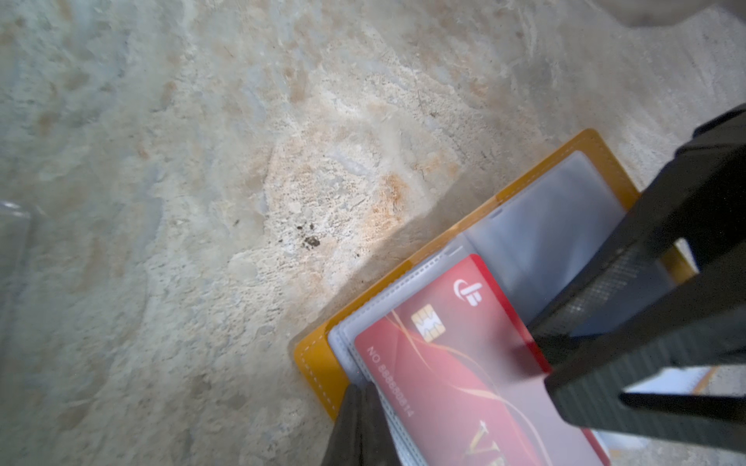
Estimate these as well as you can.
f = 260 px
Measured from the fingertips, the card holder at (319, 363) is 18 mm away.
The red card at (444, 363) lies roughly 33 mm from the fingertips.
